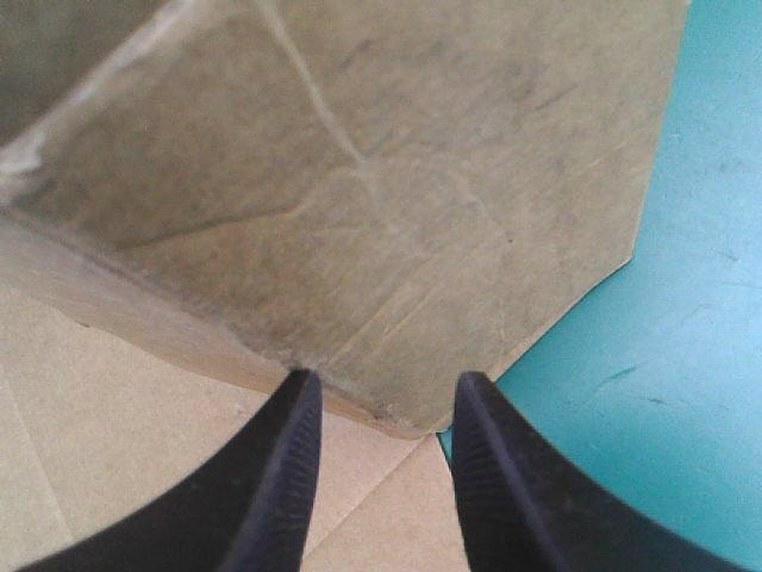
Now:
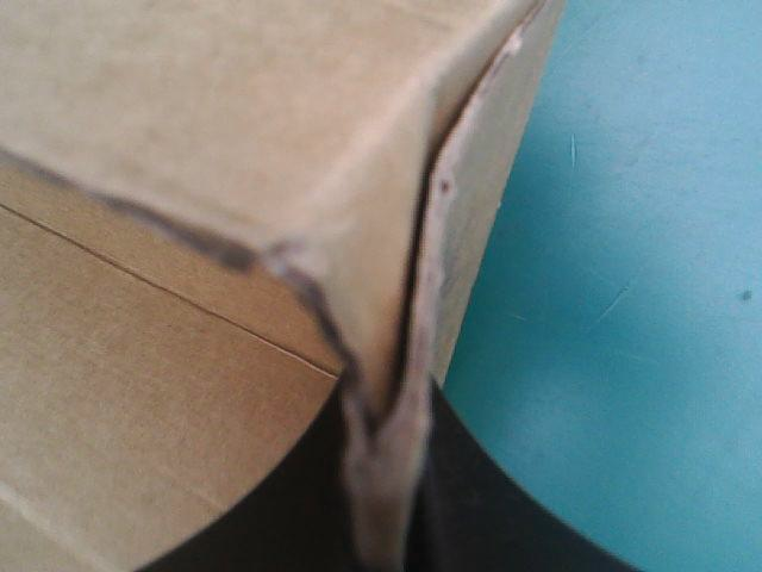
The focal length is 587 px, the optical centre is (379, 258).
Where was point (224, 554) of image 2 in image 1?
on the gripper
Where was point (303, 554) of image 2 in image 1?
on the gripper
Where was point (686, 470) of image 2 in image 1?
out of view
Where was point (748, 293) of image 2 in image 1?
out of view
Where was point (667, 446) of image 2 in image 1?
out of view
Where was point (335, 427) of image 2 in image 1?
on the gripper
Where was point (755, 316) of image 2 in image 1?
out of view
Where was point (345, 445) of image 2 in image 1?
on the gripper
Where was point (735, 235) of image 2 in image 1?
out of view
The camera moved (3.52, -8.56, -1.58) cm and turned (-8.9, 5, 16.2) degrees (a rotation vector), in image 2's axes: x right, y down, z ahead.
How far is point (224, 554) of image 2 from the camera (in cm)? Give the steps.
In image 1: it moves with the camera, so can't triangulate
Depth ~ 6.1 cm
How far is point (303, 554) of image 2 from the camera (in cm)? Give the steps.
In image 1: it moves with the camera, so can't triangulate
Depth ~ 6.1 cm
